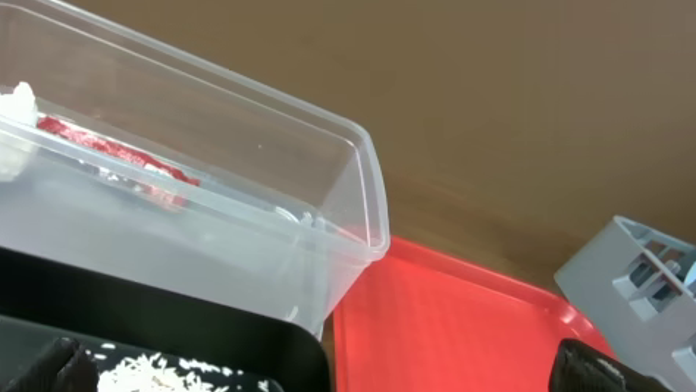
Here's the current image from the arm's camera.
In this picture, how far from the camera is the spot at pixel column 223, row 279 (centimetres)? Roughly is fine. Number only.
27

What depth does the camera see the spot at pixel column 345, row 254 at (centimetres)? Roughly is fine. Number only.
26

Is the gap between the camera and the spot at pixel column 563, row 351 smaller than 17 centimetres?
Yes

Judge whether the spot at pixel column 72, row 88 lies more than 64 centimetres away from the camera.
No

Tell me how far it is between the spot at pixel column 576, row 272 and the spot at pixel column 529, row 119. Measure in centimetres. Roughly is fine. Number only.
20

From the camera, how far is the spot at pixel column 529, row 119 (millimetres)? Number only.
637

